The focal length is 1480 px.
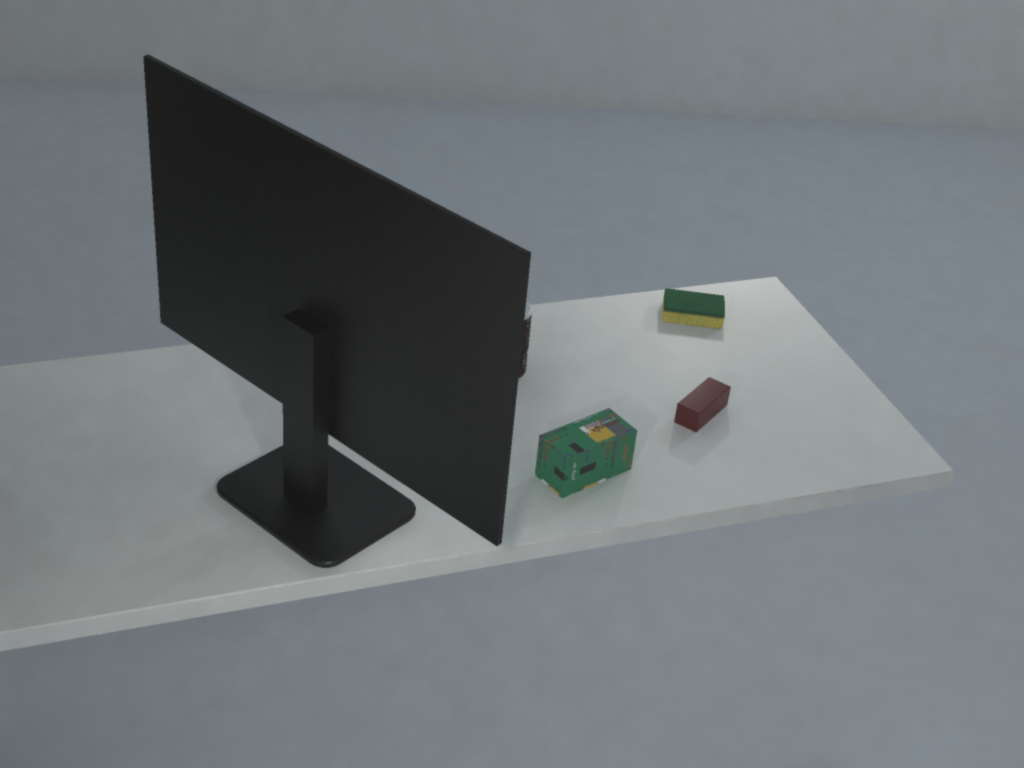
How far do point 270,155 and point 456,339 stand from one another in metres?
0.315

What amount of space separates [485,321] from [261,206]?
35.4 cm

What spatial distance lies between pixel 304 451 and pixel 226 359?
18.5 cm

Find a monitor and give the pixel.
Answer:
(336, 321)

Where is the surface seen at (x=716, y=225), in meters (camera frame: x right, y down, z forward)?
(0.573, -0.444, 4.131)

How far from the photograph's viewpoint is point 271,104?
14.905 feet

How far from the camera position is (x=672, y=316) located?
2300 mm

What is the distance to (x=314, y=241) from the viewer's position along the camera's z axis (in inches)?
65.61

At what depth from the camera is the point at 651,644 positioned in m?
2.753

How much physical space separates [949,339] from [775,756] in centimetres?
154.5

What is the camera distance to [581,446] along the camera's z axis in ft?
6.282

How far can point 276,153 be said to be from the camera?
165.1 centimetres

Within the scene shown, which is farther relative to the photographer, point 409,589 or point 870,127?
point 870,127

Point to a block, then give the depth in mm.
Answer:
(702,404), 2074 mm

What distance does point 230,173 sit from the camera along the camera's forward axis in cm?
172.7

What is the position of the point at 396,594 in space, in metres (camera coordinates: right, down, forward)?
(-0.220, 0.400, 2.807)

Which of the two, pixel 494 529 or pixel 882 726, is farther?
pixel 882 726

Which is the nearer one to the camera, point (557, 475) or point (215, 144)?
point (215, 144)

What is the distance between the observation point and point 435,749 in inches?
98.60
